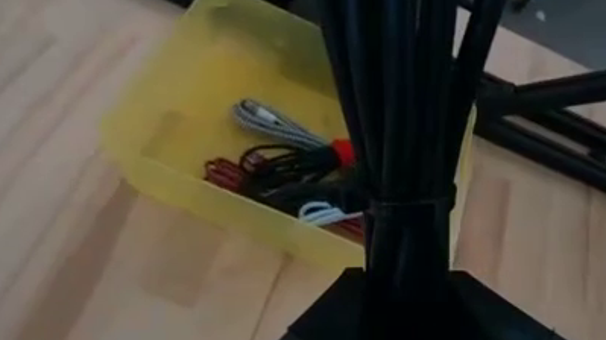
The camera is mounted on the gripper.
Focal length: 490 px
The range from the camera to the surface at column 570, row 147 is 50 cm.
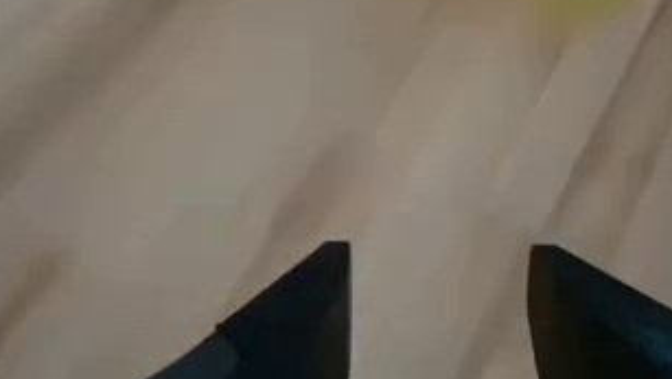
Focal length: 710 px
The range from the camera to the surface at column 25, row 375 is 33 cm.
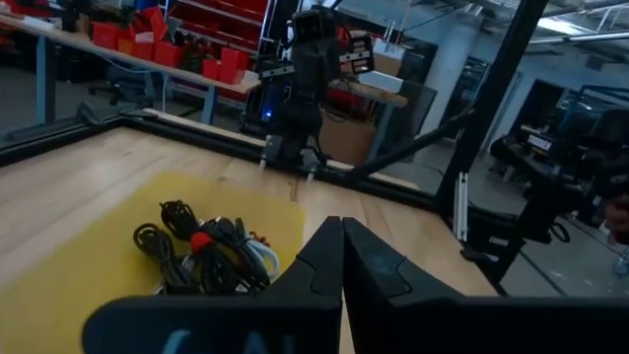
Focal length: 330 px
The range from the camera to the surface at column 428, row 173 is 444 cm.
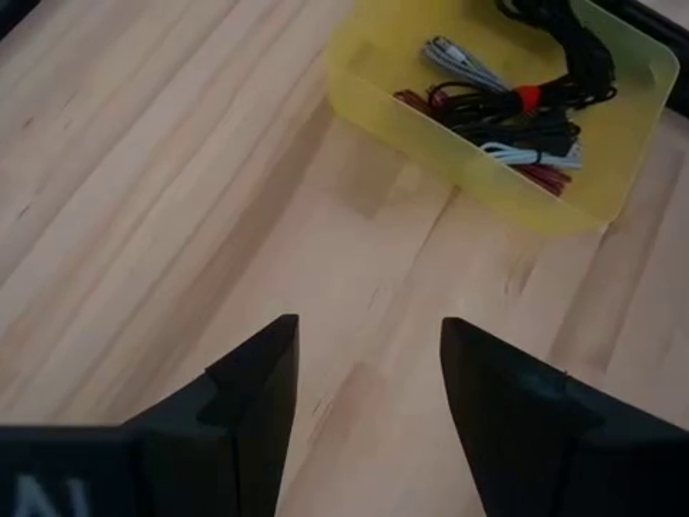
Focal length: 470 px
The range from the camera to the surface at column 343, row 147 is 40 cm.
